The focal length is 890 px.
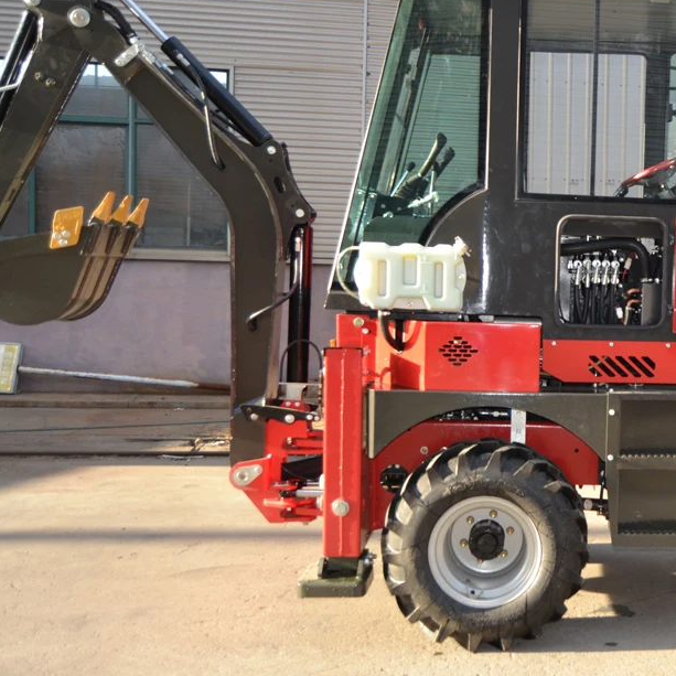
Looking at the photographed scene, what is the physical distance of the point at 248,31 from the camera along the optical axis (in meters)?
12.8

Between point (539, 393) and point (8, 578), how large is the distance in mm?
3248

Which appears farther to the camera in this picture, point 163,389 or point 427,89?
point 163,389

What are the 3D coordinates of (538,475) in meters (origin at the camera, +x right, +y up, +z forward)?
(0.91, -0.63, 4.00)

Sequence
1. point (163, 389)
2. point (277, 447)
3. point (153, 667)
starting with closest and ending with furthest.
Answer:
point (153, 667) < point (277, 447) < point (163, 389)

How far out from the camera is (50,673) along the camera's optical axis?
391cm

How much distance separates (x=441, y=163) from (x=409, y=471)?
4.94ft

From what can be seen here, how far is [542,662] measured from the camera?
3.99 metres

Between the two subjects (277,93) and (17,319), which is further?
(277,93)

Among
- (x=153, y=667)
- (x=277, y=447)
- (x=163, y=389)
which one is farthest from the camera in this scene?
(x=163, y=389)

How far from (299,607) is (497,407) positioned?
5.07ft

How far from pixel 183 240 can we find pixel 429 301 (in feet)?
31.7

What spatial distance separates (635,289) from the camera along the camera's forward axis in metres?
4.37

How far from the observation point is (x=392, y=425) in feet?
13.5

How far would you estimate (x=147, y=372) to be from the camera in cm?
1300

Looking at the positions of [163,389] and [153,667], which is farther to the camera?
[163,389]

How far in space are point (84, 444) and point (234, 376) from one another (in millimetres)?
5170

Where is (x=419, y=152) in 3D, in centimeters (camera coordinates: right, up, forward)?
(40, 90, 430)

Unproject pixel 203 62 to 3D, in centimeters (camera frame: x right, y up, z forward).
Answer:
(-193, 396, 1282)

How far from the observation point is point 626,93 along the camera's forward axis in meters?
4.22

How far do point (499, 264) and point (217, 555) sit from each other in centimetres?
272

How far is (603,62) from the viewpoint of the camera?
4.18 metres

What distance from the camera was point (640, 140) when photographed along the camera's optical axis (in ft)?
13.9
